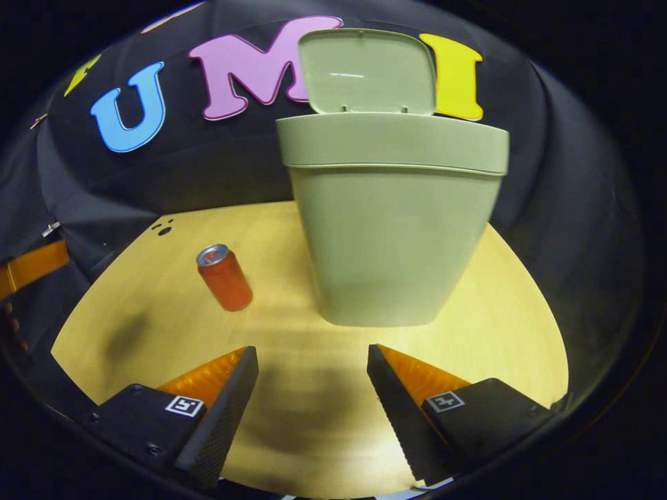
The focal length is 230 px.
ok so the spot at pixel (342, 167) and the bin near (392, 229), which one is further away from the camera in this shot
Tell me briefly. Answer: the bin near (392, 229)
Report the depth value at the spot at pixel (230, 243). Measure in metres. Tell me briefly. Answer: Somewhere near 0.515 metres.
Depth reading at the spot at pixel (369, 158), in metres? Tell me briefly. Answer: About 0.143 metres.
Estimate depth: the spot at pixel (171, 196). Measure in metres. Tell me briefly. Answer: 0.614 metres from the camera.
